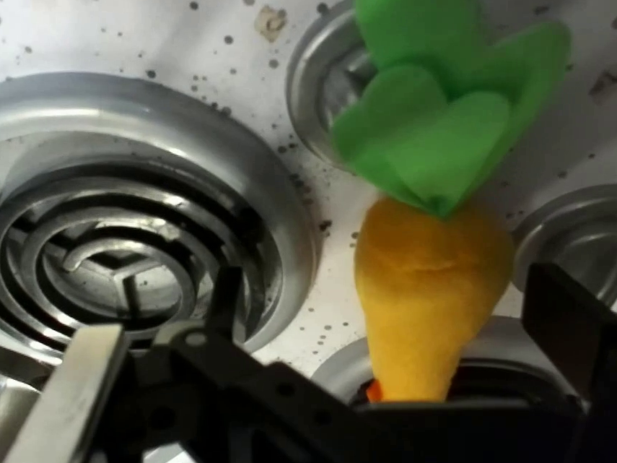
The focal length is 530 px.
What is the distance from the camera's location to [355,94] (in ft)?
0.451

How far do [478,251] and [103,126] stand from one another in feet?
0.352

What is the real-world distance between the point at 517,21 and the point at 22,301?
0.602 feet

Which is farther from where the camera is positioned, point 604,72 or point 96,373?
point 604,72

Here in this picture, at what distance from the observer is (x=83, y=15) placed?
133 mm

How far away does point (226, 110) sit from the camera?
151 millimetres

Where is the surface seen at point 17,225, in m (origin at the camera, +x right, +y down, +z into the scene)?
(-0.093, -0.002, 0.167)

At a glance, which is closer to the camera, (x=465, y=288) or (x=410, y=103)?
(x=410, y=103)

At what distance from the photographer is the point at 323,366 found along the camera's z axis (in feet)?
0.778

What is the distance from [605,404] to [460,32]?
74 millimetres

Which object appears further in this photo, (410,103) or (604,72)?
(604,72)

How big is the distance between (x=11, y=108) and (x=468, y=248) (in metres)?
0.130

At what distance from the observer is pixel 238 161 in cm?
15.4

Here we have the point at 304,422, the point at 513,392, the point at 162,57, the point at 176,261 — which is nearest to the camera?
the point at 304,422

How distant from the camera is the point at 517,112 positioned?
0.393 ft

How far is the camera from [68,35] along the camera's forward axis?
13.7 cm

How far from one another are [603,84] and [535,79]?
4.1 centimetres

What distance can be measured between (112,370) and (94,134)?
0.078 m

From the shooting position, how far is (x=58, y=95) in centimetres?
14.2

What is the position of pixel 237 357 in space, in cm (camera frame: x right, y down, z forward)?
(-1.4, 2.5, 10.6)

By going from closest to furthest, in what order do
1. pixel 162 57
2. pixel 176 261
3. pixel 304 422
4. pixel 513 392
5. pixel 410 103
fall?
pixel 304 422 < pixel 410 103 < pixel 162 57 < pixel 176 261 < pixel 513 392

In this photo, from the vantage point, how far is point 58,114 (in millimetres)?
143

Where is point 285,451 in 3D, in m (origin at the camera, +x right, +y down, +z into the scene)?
(-0.004, 0.036, 0.086)
